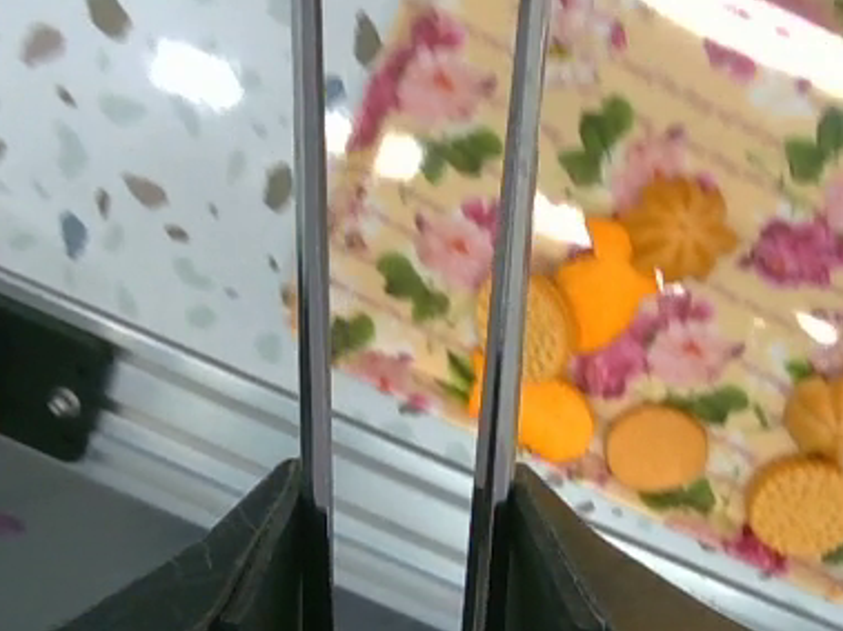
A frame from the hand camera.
### narrower than 2 cm, the flower-shaped orange cookie seen at <677, 225>?
No

### Let me check the distance from the tray seen at <706, 63> to the flower-shaped orange cookie seen at <677, 225>. (Unit: centimeters)
Approx. 6.1 cm

### the depth at the tray seen at <706, 63>, in centimeters?
Approx. 32.3 cm

